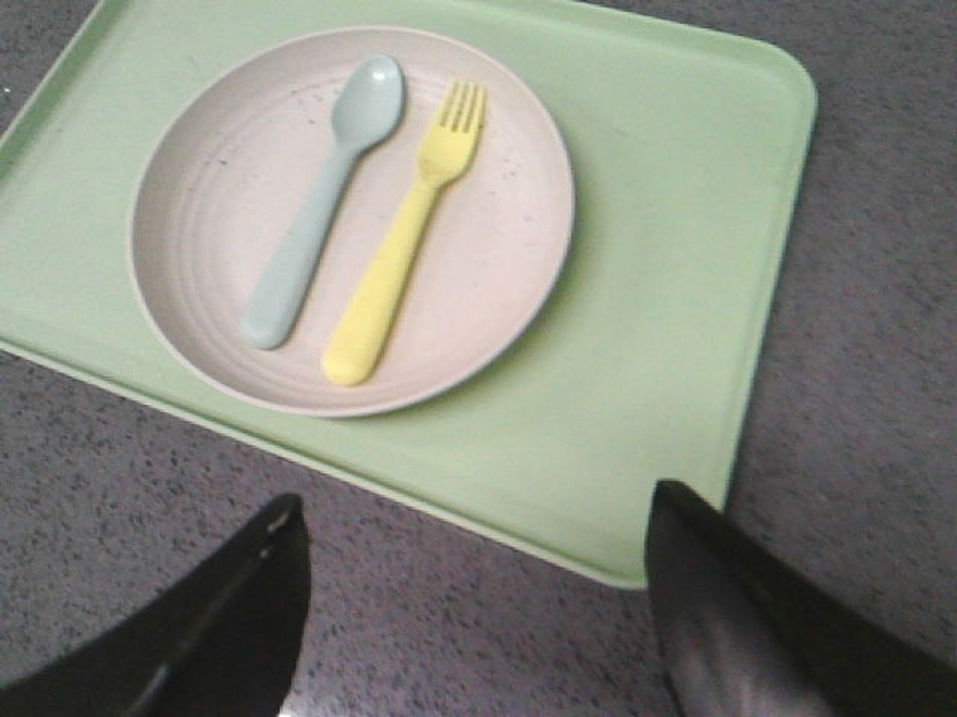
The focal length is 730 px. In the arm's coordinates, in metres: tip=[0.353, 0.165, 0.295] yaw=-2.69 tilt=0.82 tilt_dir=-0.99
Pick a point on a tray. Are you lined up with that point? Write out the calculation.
Tray: pixel (619, 395)
Going straight down, the gripper lands at: (557, 632)
Error right in the image ≈ 0.032 m
Error up in the image ≈ 0.090 m
Image right, in the arm's axes = (cos(yaw), sin(yaw)) = (cos(-2.69), sin(-2.69)) = (-0.900, -0.436)
Image up, in the arm's axes = (-sin(yaw), cos(yaw)) = (0.436, -0.900)
Move = error right * image right + error up * image up = 0.032 * (-0.900, -0.436) + 0.090 * (0.436, -0.900) = (0.010, -0.095) m
Target = tip + move = (0.353, 0.165) + (0.010, -0.095) = (0.363, 0.070) m
Length of the move = sqrt(0.010^2 + (-0.095)^2) = 0.096 m
Lined up (within 0.02 m)? 0.096 >= 0.02, so no
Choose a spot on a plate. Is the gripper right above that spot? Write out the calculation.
Plate: pixel (228, 175)
Going straight down, the gripper lands at: (557, 632)
Error right in the image ≈ -0.146 m
Error up in the image ≈ 0.210 m
Image right, in the arm's axes = (cos(yaw), sin(yaw)) = (cos(-2.69), sin(-2.69)) = (-0.900, -0.436)
Image up, in the arm's axes = (-sin(yaw), cos(yaw)) = (0.436, -0.900)
Move = error right * image right + error up * image up = -0.146 * (-0.900, -0.436) + 0.210 * (0.436, -0.900) = (0.223, -0.125) m
Target = tip + move = (0.353, 0.165) + (0.223, -0.125) = (0.576, 0.040) m
Length of the move = sqrt(0.223^2 + (-0.125)^2) = 0.256 m
Lined up (within 0.02 m)? 0.256 >= 0.02, so no
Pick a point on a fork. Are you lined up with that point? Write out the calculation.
Fork: pixel (361, 335)
Going straight down, the gripper lands at: (557, 632)
Error right in the image ≈ -0.075 m
Error up in the image ≈ 0.118 m
Image right, in the arm's axes = (cos(yaw), sin(yaw)) = (cos(-2.69), sin(-2.69)) = (-0.900, -0.436)
Image up, in the arm's axes = (-sin(yaw), cos(yaw)) = (0.436, -0.900)
Move = error right * image right + error up * image up = -0.075 * (-0.900, -0.436) + 0.118 * (0.436, -0.900) = (0.119, -0.074) m
Target = tip + move = (0.353, 0.165) + (0.119, -0.074) = (0.472, 0.091) m
Length of the move = sqrt(0.119^2 + (-0.074)^2) = 0.140 m
Lined up (within 0.02 m)? 0.140 >= 0.02, so no
